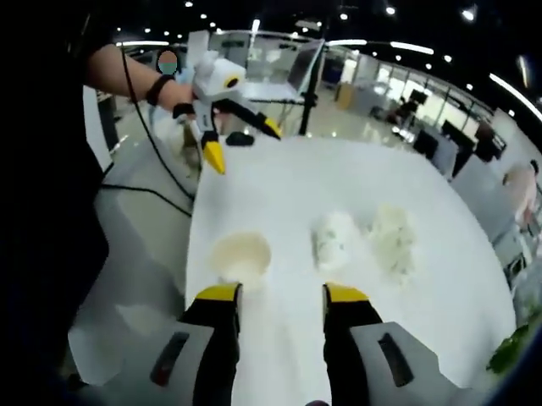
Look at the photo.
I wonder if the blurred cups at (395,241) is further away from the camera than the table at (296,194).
no
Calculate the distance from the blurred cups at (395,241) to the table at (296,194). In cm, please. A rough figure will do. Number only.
25
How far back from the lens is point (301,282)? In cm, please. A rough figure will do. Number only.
28
